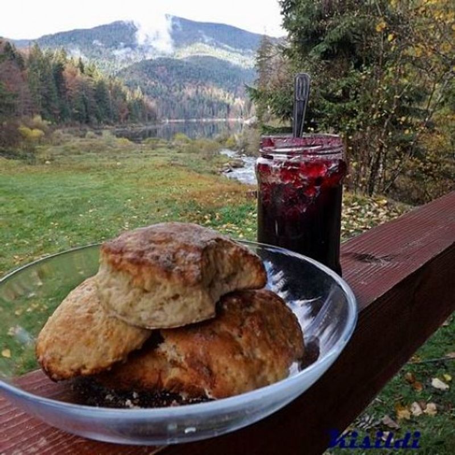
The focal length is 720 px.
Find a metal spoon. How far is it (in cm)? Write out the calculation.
Location: (300, 102)
Edge pixels: (297, 137), (303, 73)
Size in the image = √((303 - 297)² + (137 - 73)²) = 64 px
True size ≈ 4.5 cm
Depth = focal length · true size / size in the image = 720 · 4.5 / 64 = 50.6 cm
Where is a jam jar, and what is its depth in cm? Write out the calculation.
Location: (301, 194)
Edge pixels: (294, 137), (310, 257)
Size in the image = √((310 - 294)² + (257 - 137)²) = 121 px
True size ≈ 8.2 cm
Depth = focal length · true size / size in the image = 720 · 8.2 / 121 = 48.8 cm
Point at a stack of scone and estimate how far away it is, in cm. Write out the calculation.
Location: (177, 311)
Edge pixels: (48, 321), (296, 318)
Size in the image = √((296 - 48)² + (321 - 318)²) = 248 px
True size ≈ 12.5 cm
Depth = focal length · true size / size in the image = 720 · 12.5 / 248 = 36.3 cm
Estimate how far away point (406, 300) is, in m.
0.547
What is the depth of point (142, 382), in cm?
36.5
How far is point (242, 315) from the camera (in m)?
0.377
